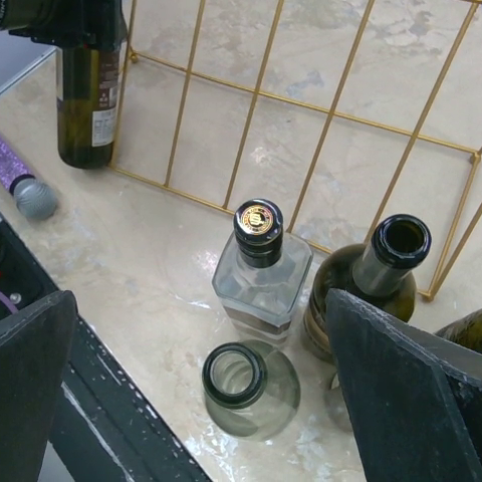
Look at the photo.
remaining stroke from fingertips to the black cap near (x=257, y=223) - 100mm
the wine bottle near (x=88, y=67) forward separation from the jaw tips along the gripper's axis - 418mm
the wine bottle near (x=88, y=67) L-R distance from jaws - left 129mm
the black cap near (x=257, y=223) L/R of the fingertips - right
